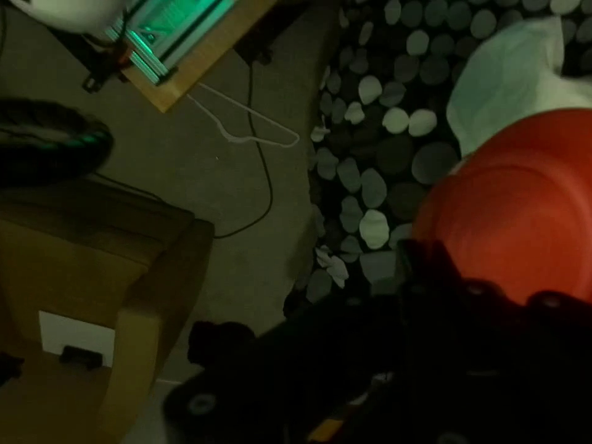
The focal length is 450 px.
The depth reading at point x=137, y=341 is 54.0 inches.
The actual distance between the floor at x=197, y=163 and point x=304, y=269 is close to 28.9 inches.
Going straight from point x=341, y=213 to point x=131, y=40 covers 20.6 inches.
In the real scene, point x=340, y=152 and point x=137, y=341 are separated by 33.4 inches, point to point.
